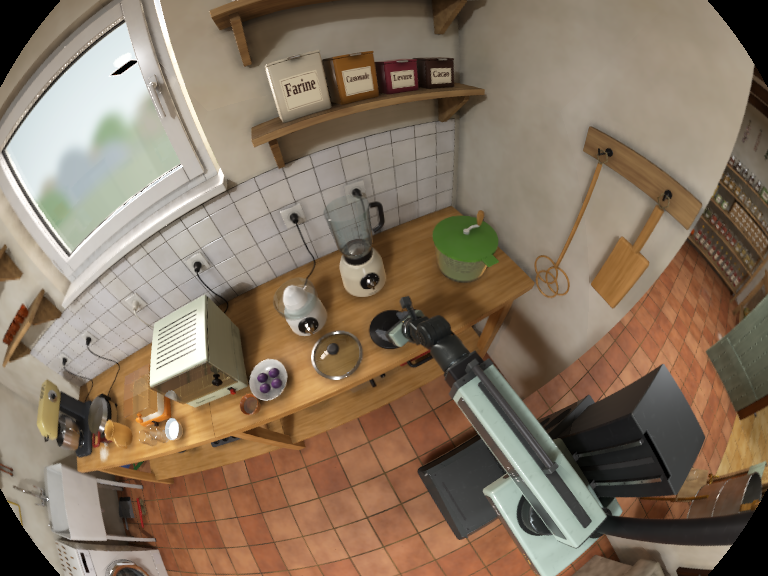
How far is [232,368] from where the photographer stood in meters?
0.742

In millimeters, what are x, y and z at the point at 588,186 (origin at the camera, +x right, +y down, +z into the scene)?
(595, -295, 555)

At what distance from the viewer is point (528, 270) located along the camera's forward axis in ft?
3.223

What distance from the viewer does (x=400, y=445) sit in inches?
53.50

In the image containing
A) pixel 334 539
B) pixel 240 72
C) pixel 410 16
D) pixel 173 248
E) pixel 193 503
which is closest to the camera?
pixel 240 72

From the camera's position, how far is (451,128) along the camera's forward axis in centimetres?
94.0

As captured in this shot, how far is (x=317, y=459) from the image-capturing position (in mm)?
1338

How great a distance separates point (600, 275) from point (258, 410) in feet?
3.767

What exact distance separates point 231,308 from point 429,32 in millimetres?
1373

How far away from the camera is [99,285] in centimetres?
62.4

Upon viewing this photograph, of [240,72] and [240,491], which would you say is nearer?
[240,72]

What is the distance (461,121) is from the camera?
923mm

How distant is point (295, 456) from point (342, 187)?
1565 mm

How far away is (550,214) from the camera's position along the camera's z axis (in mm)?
750

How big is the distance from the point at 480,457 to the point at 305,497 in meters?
1.061

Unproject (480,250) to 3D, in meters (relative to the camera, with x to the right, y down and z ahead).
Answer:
(0.333, -0.130, 0.854)

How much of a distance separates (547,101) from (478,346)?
4.297ft

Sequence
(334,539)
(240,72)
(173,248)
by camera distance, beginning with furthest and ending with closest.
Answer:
(334,539) → (173,248) → (240,72)

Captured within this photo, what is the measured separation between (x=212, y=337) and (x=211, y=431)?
366 millimetres

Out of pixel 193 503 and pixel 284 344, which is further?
pixel 193 503

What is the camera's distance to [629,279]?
1.563ft

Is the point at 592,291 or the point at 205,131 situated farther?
the point at 592,291

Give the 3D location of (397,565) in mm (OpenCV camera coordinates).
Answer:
(77, 1574, 874)
